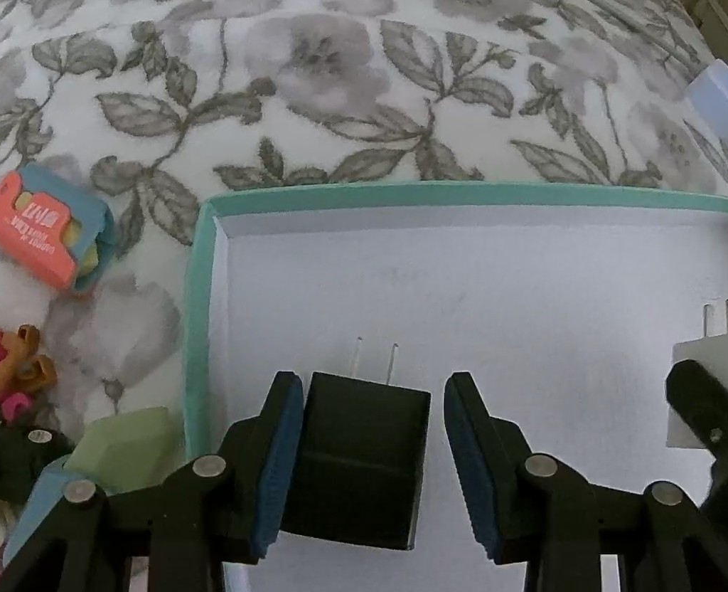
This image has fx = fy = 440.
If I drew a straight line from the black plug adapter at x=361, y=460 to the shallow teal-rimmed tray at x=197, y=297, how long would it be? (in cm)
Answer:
7.2 cm.
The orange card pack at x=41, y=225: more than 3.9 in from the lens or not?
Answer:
Yes.
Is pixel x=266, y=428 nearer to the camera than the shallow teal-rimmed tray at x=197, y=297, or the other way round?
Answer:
Pixel x=266, y=428.
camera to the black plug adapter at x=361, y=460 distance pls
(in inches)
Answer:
4.8 in.
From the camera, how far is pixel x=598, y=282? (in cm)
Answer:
17.5 cm.
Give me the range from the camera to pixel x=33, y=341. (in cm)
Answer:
14.3 cm.
